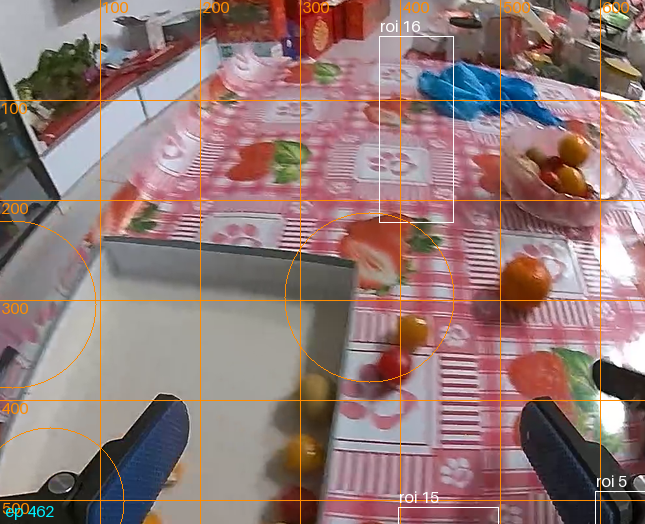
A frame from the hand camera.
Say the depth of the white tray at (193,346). 10.3 inches
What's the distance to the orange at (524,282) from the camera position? 9.7 inches
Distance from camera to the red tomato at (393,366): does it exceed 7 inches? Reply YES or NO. YES
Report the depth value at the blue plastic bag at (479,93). 18.1 inches
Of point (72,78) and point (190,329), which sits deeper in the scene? Point (72,78)
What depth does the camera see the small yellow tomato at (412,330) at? 9.6 inches
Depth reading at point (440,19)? 41.2 inches
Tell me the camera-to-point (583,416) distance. 8.0 inches
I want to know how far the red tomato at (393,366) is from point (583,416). 5.2 inches
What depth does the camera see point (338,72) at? 22.5 inches
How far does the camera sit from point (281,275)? 11.0 inches
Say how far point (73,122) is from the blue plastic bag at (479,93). 55.9 inches
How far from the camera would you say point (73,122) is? 48.9 inches
